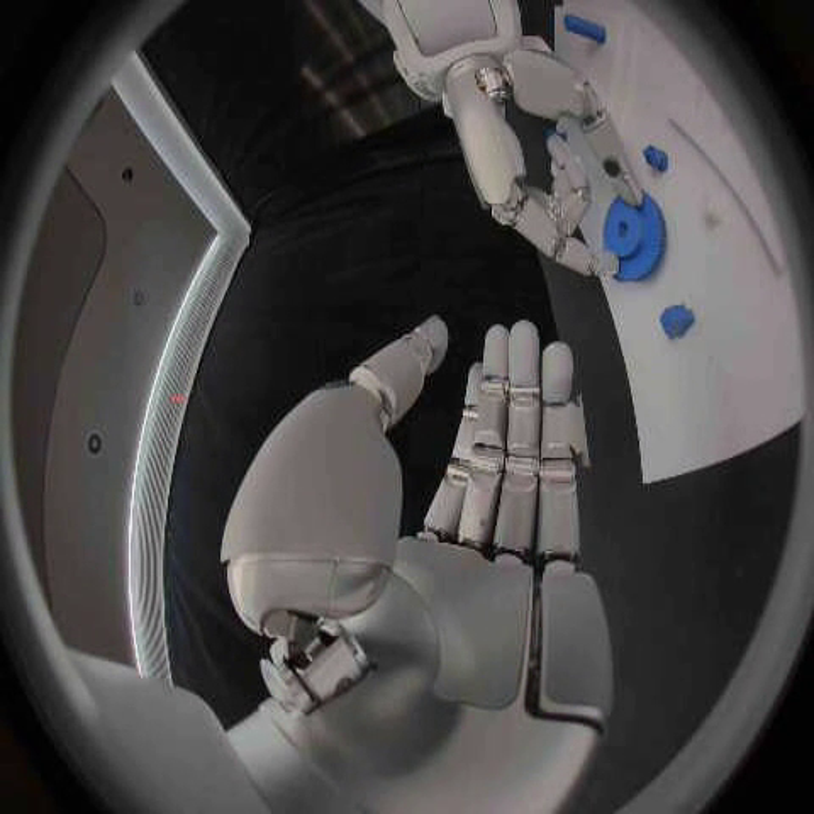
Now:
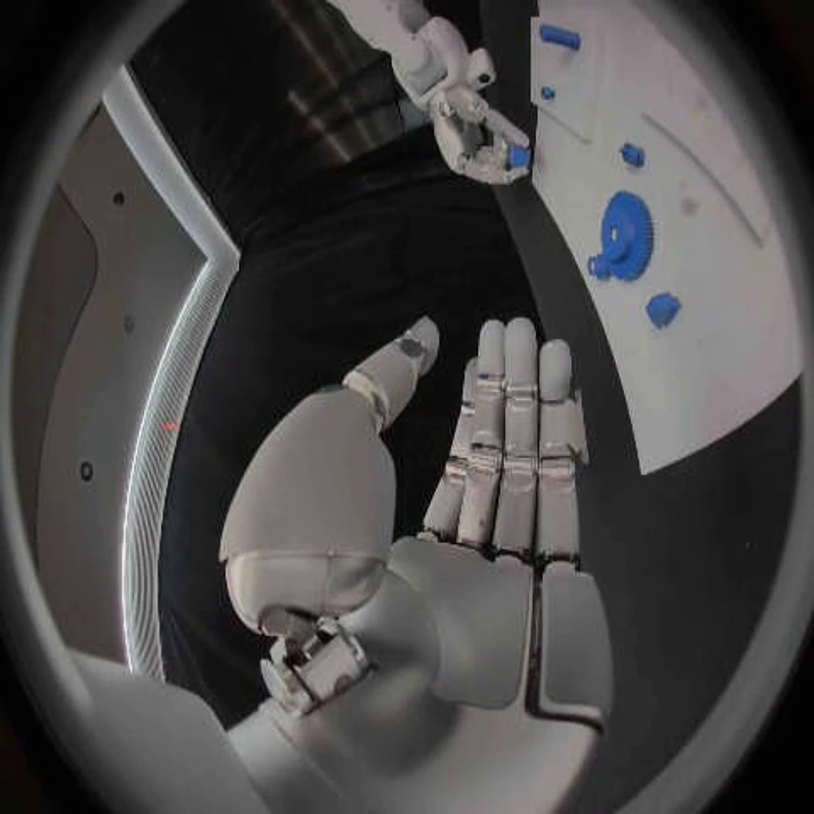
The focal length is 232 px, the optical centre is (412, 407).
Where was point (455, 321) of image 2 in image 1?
[466, 306]
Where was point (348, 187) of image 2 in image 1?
[362, 163]
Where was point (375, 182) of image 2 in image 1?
[390, 159]
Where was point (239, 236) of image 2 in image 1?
[251, 210]
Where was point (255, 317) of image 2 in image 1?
[265, 292]
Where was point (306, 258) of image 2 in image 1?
[317, 234]
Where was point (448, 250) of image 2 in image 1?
[462, 232]
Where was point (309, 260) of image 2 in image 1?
[321, 235]
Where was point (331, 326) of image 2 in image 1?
[341, 303]
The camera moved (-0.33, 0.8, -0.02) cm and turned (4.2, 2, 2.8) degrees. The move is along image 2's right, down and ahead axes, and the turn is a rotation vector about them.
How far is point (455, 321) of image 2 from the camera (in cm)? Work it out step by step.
Match in image 1: (466, 306)
Lens distortion: too large to triangulate
Estimated depth ≈ 77.3 cm
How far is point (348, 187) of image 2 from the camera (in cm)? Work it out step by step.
Match in image 1: (362, 163)
Lens distortion: too large to triangulate
Estimated depth ≈ 119.1 cm
